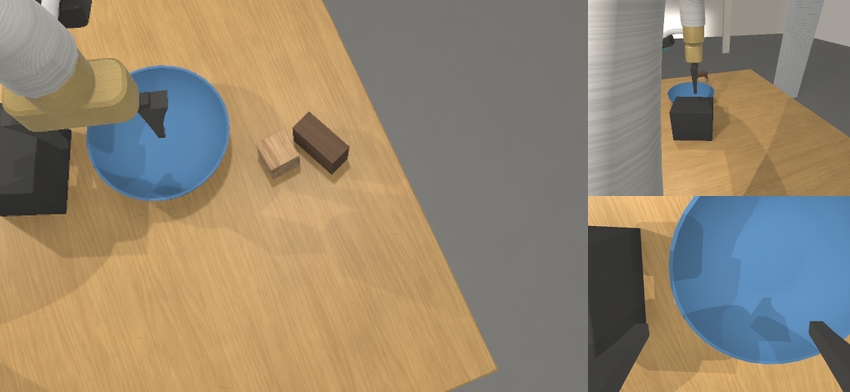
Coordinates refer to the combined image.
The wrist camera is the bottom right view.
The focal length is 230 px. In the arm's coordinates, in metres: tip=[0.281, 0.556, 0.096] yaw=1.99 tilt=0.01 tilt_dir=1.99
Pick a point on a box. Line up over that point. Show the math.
Box: pixel (602, 290)
Spot straight below the gripper: (726, 282)
Offset right in the picture ≈ -0.078 m
Offset up in the picture ≈ 0.022 m (as if seen from straight overhead; perspective puts the point's pixel below the landing spot)
Picture right, in the arm's axes = (cos(yaw), sin(yaw)) = (cos(1.99), sin(1.99)) = (-0.407, 0.913)
Picture up, in the arm's axes = (-sin(yaw), cos(yaw)) = (-0.913, -0.407)
Move = offset right × picture right + offset up × picture up = -0.078 × (-0.407, 0.913) + 0.022 × (-0.913, -0.407) = (0.012, -0.080) m
Target = tip + move = (0.281, 0.556) + (0.012, -0.080) = (0.293, 0.476) m
Distance to move = √(0.012² + (-0.080)²) = 0.081 m
Lined up to begin with (within 0.02 m)? 0.081 ≥ 0.02, so no
